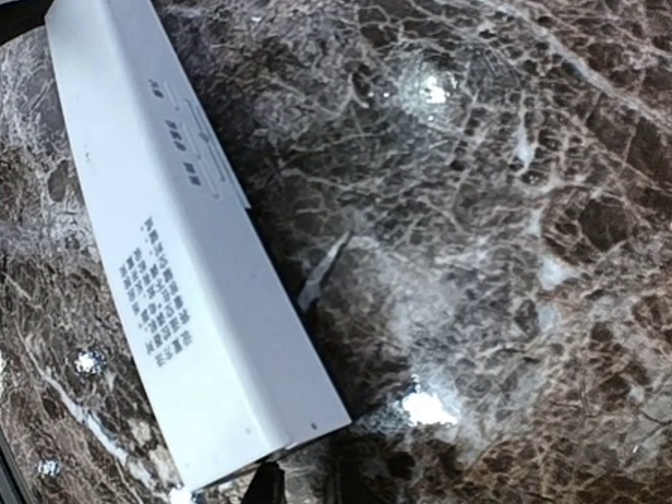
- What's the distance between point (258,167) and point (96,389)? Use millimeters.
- 94 millimetres
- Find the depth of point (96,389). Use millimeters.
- 150 millimetres
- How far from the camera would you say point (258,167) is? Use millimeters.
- 115 millimetres
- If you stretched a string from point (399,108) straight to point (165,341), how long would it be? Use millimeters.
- 62 millimetres
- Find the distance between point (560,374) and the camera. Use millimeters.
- 78 millimetres
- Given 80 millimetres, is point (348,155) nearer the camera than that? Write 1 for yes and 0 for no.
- 0
